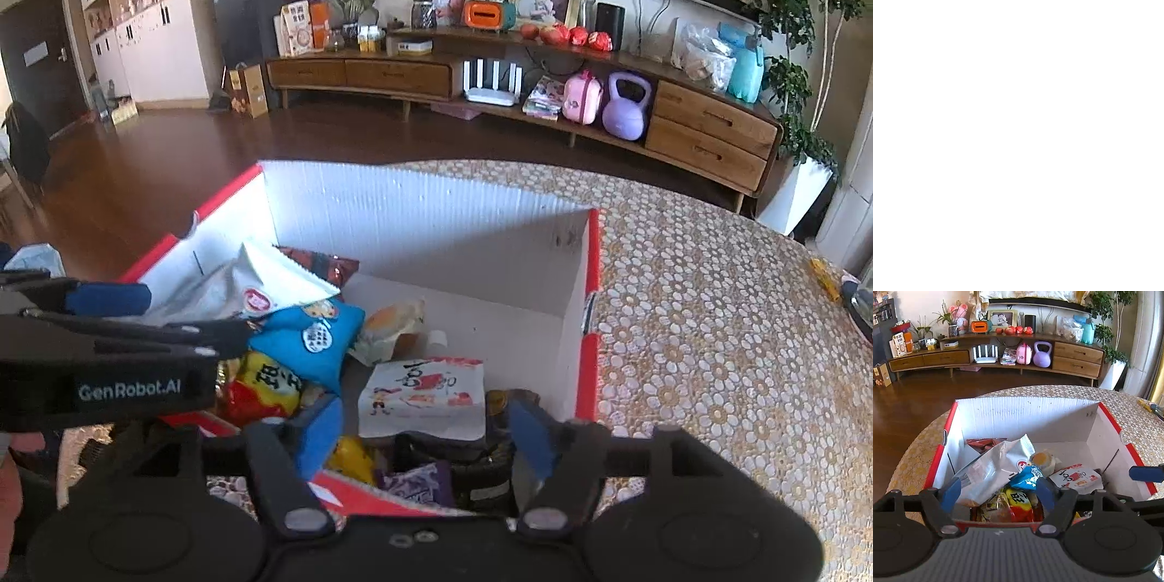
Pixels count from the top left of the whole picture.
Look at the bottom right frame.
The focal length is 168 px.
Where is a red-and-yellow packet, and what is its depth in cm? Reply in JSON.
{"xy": [1018, 501], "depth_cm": 20.9}
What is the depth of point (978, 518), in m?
0.180
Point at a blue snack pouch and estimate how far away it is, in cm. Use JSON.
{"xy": [1028, 478], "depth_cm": 20.7}
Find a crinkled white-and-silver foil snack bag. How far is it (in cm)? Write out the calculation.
Pixel: (991, 468)
Opposite edges: (981, 455), (1004, 486)
Size in the image = sqrt((1004 - 981)^2 + (486 - 455)^2) = 39 px
Real size: about 4.5 cm
Depth = focal length * real size / size in the image = 168 * 4.5 / 39 = 19.4 cm
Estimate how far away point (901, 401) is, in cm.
153.4
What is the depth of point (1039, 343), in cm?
138.7
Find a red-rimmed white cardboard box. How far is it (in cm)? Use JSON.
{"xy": [1023, 416], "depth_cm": 30.8}
